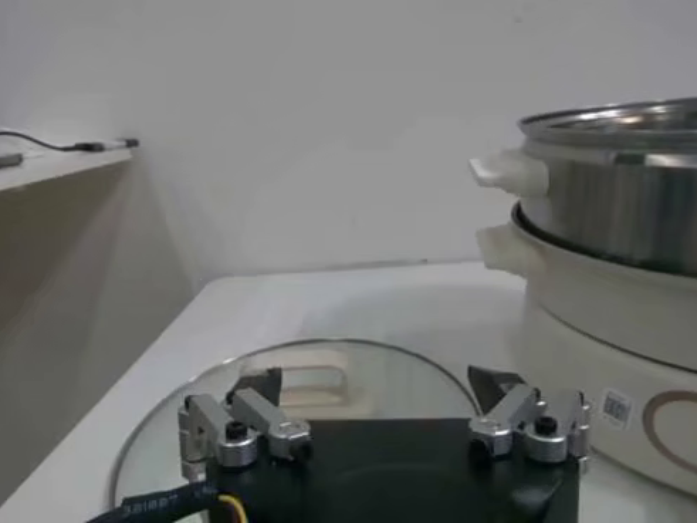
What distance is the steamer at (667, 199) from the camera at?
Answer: roughly 237 mm
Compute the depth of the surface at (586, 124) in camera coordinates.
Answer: roughly 418 mm
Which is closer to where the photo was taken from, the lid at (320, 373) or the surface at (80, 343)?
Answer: the lid at (320, 373)
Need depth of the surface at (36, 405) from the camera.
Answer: roughly 879 mm
